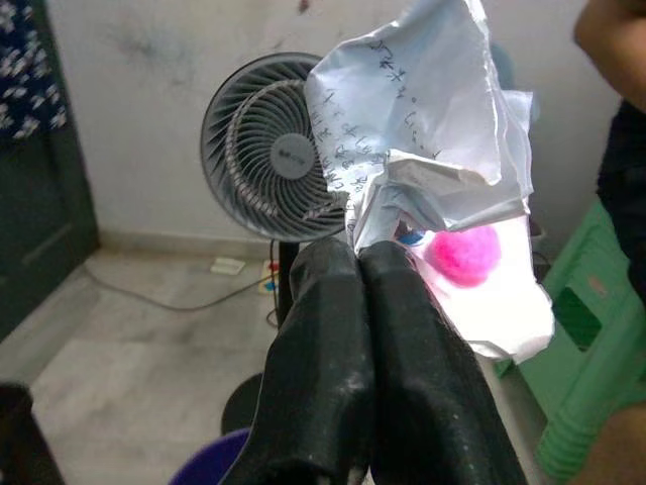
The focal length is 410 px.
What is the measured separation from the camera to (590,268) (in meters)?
0.855

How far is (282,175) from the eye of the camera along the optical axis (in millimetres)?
561

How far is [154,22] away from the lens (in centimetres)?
116.4

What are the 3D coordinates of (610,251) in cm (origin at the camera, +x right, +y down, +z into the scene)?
(57.8, 2.1, 81.1)

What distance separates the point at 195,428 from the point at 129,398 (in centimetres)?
18.0

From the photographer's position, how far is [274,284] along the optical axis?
1356 mm

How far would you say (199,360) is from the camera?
105.8 centimetres

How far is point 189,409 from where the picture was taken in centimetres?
93.1

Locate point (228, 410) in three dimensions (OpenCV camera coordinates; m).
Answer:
(-0.208, 0.380, 0.912)

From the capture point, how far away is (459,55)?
0.114 m

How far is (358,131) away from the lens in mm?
133

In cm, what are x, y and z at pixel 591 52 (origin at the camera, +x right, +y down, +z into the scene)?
(45.2, -31.5, 67.6)

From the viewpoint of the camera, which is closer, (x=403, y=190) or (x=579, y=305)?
(x=403, y=190)

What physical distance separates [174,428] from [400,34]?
96.4 cm

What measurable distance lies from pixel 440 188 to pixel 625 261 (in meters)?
0.852

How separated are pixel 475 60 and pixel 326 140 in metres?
0.050

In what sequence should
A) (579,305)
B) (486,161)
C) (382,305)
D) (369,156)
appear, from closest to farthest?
1. (382,305)
2. (486,161)
3. (369,156)
4. (579,305)

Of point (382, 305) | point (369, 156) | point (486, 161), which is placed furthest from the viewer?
point (369, 156)

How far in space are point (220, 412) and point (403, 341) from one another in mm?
975

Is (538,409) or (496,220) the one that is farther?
(538,409)

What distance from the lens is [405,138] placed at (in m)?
0.127

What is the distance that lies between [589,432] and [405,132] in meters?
0.963

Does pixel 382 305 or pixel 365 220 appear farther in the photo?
pixel 365 220
